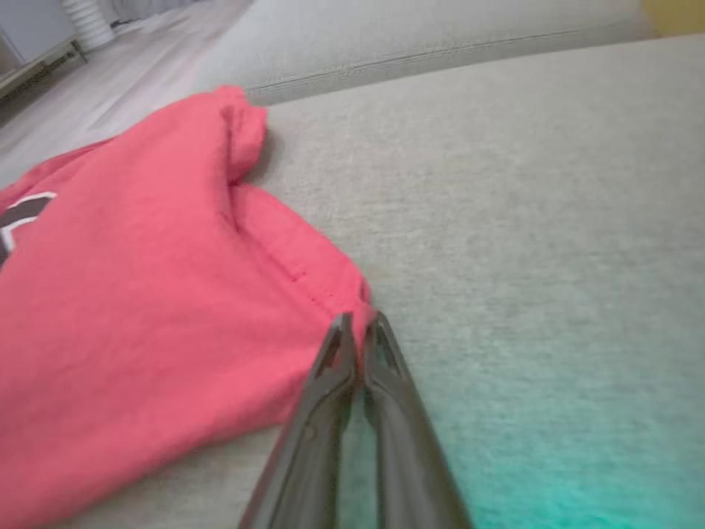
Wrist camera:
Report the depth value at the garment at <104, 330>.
Approximately 103 mm.
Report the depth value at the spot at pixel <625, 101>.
Approximately 168 mm.
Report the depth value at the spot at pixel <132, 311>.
Approximately 107 mm.
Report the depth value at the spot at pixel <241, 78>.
Approximately 434 mm.
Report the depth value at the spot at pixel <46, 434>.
Approximately 89 mm.
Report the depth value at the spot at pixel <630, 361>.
Approximately 86 mm.
